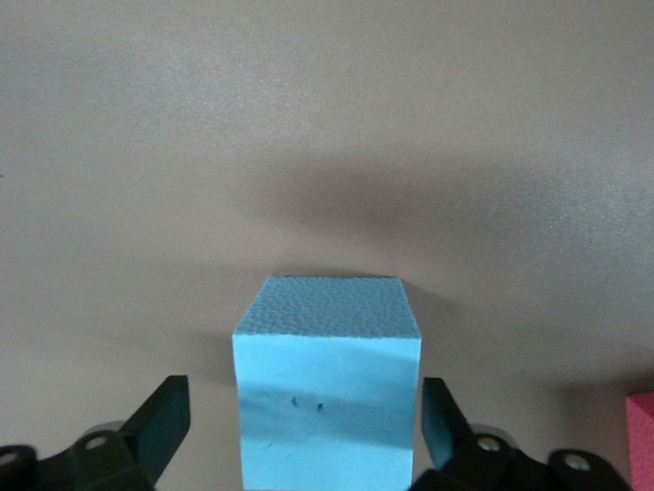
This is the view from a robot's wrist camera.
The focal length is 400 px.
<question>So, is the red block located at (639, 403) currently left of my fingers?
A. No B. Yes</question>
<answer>A.</answer>
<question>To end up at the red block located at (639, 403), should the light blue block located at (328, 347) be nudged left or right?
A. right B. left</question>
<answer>A.</answer>
